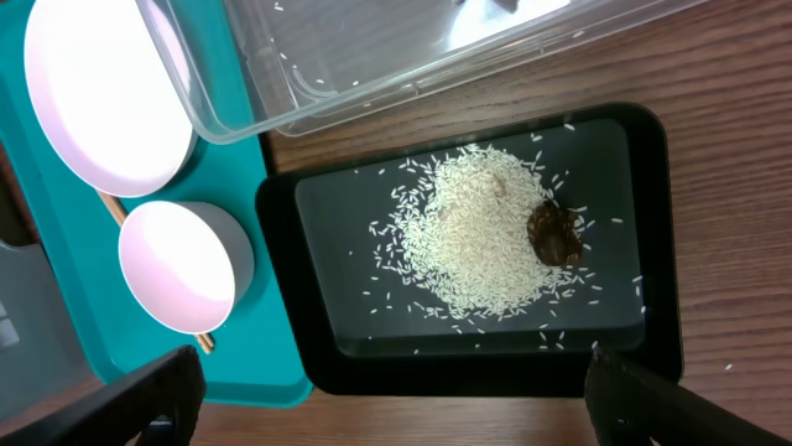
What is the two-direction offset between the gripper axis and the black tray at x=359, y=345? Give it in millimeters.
The sideways and vertical offset from the gripper's axis to the black tray at x=359, y=345 is 31 mm to the left and 178 mm down.
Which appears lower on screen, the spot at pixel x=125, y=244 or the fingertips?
The fingertips are lower in the image.
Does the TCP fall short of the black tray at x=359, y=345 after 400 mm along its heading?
No.
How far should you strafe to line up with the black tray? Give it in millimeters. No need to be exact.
For the fingers to line up with the black tray, the hand should shift 31 mm to the left.
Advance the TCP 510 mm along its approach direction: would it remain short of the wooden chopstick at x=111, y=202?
No.
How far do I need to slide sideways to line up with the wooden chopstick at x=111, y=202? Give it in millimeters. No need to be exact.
The lateral move that lines the hand up with the wooden chopstick at x=111, y=202 is 281 mm to the left.
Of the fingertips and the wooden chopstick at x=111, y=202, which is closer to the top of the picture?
The wooden chopstick at x=111, y=202 is nearer the top of the picture than the fingertips.
